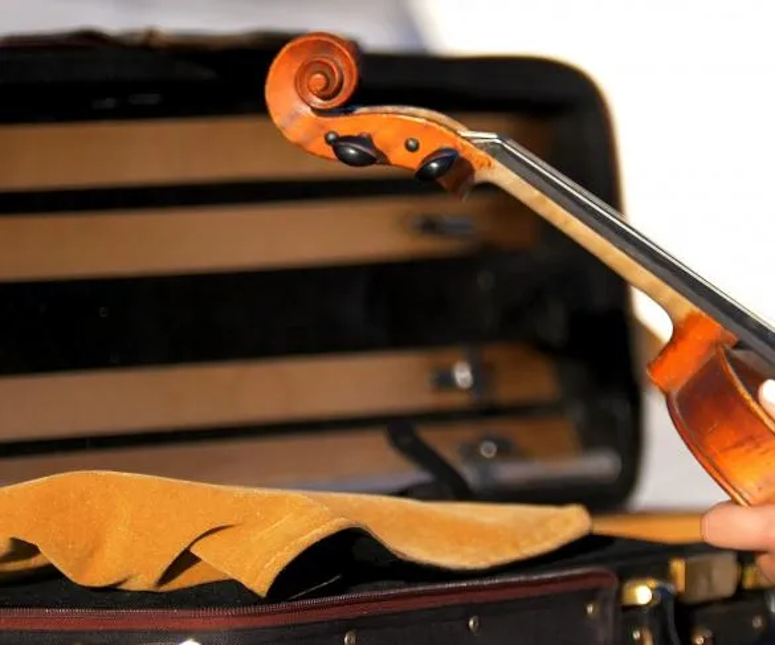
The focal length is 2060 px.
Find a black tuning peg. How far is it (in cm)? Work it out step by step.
Location: (354, 150)
Endpoints: (326, 139), (380, 158)
Size in pixels = sqrt((380 - 326)^2 + (158 - 139)^2) = 57 px
Actual size ≈ 2.4 cm
Distance from the camera = focal length * actual size / size in pixels = 2060 * 2.4 / 57 = 86.7 cm
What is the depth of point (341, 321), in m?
1.139
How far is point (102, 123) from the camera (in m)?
1.090
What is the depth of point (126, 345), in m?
1.090
